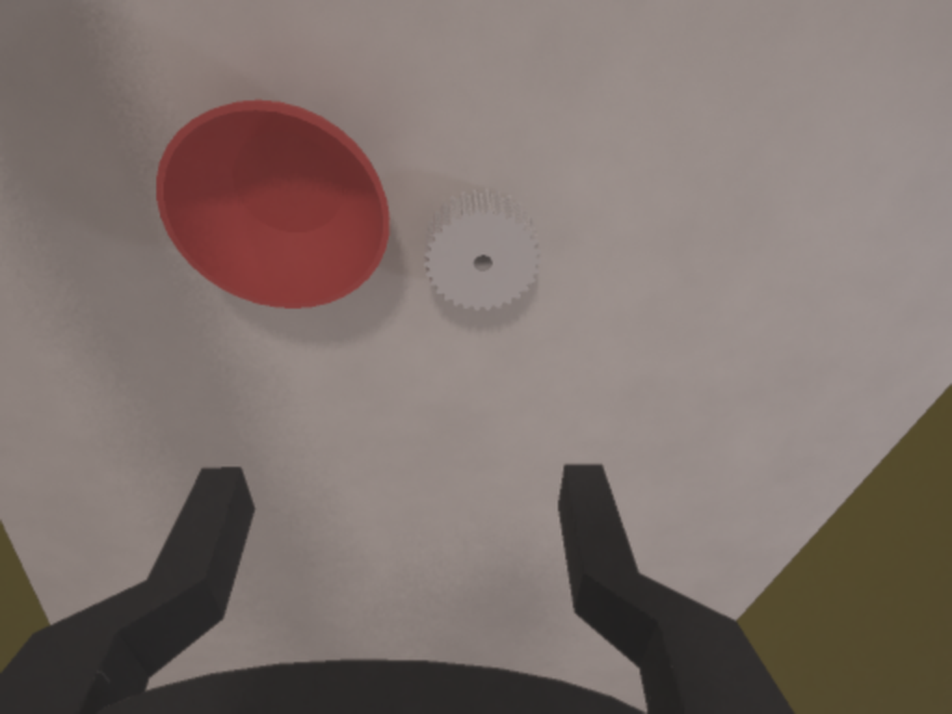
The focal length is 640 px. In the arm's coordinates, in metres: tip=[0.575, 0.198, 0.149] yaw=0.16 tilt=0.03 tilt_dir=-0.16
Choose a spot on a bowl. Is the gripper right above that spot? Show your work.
Bowl: at (272, 203)
Spot straight below the gripper: (419, 124)
Error right in the image: about -0.070 m
Error up in the image: about -0.036 m
Image right, in the arm's axes = (cos(yaw), sin(yaw)) = (cos(0.16), sin(0.16)) = (0.987, 0.159)
Image up, in the arm's axes = (-sin(yaw), cos(yaw)) = (-0.159, 0.987)
Move = error right * image right + error up * image up = -0.070 * (0.987, 0.159) + (-0.036) * (-0.159, 0.987) = (-0.063, -0.047) m
Target = tip + move = (0.575, 0.198) + (-0.063, -0.047) = (0.512, 0.151) m
Length of the move = sqrt((-0.063)^2 + (-0.047)^2) = 0.079 m
Lined up (within 0.02 m)? 0.079 >= 0.02, so no
